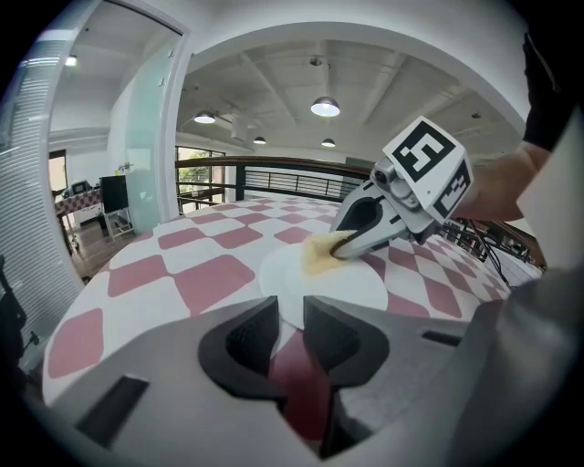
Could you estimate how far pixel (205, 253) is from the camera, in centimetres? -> In camera coordinates, pixel (205, 253) has a depth of 18.9 centimetres.
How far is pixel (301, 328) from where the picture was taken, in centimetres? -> The range from the camera to pixel (301, 328) is 10.1 centimetres.
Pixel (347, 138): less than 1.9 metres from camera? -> No.
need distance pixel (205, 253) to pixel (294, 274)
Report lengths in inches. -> The direct distance between pixel (205, 253) and pixel (294, 274) works out to 5.4 inches.
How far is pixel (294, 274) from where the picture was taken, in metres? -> The camera sees pixel (294, 274) at a depth of 0.167 metres.
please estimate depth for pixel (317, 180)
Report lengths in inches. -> Relative to the camera, pixel (317, 180) sits at a depth of 205.5 inches.
